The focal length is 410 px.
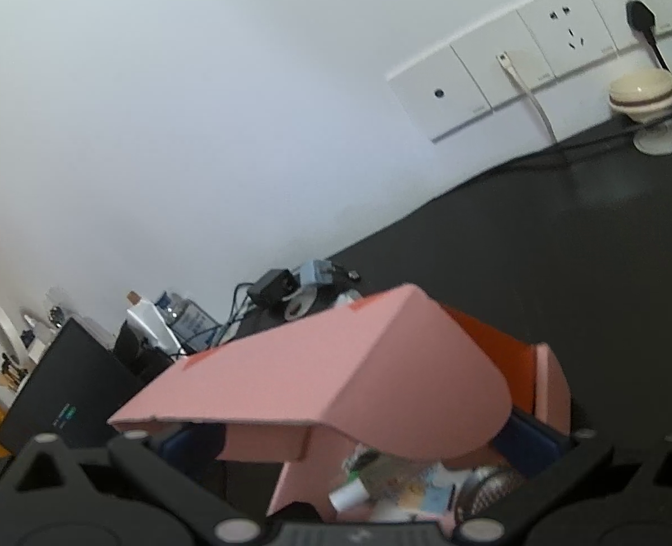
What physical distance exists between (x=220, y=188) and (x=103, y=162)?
0.758ft

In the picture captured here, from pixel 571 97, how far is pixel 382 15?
0.742ft

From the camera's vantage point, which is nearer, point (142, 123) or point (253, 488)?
point (253, 488)

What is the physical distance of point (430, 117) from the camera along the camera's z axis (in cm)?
45.0

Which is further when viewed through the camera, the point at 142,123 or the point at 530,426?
the point at 142,123

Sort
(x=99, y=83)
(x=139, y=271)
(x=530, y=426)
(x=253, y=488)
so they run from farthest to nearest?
(x=139, y=271) → (x=99, y=83) → (x=253, y=488) → (x=530, y=426)

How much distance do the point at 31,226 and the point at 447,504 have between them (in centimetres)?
99.2

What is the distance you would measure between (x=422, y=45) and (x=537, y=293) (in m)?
0.29

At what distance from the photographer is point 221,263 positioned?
69.6cm

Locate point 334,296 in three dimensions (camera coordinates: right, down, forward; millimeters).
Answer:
(-1, 29, 506)

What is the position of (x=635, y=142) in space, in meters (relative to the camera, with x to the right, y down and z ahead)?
(0.288, -0.136, 0.311)

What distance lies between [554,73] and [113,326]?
103.6 centimetres

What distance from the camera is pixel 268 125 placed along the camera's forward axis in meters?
0.51

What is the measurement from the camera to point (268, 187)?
0.57m

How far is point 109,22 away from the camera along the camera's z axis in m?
0.44

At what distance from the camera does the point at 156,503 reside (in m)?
0.06

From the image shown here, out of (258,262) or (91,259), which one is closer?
(258,262)

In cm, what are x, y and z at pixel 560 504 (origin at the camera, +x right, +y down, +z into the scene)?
(4.0, 4.1, 5.7)

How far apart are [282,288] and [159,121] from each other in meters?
0.31

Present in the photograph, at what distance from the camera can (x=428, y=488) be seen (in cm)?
22.4

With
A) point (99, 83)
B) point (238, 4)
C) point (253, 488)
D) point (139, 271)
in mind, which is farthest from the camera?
point (139, 271)

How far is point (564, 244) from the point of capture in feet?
1.00

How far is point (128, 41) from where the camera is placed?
0.46 meters
